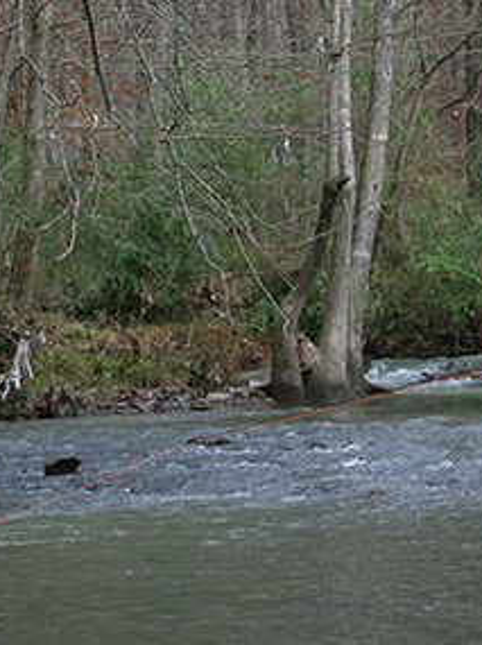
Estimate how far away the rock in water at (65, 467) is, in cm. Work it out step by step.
Opposite edges: (43, 469), (81, 464)
True size ≈ 23.6 cm
Size in the image = √((81 - 43)² + (469 - 464)²) = 38 px
Focal length ≈ 1870 px
Depth = focal length · true size / size in the image = 1870 · 23.6 / 38 = 1161.4 cm
